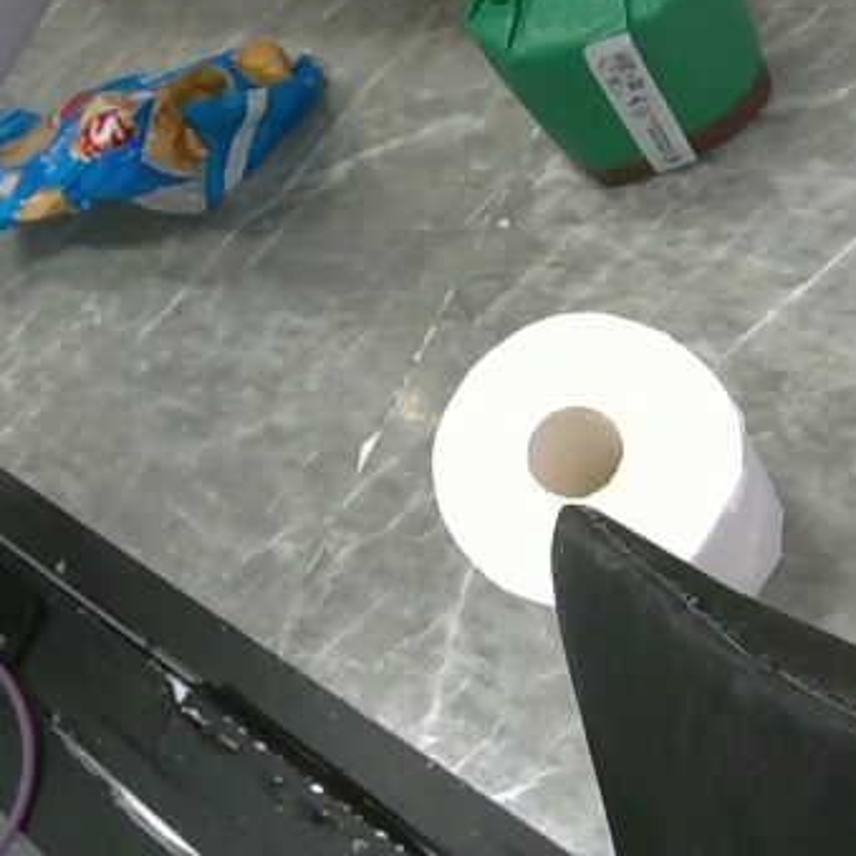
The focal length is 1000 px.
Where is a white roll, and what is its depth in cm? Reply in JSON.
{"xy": [589, 410], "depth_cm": 35.7}
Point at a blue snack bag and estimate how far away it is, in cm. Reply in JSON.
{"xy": [167, 140], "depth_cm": 53.1}
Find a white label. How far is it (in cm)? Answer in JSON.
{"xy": [617, 64], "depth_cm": 41.0}
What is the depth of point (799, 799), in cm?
7.5
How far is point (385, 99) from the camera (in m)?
0.604
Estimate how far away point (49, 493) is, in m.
0.637
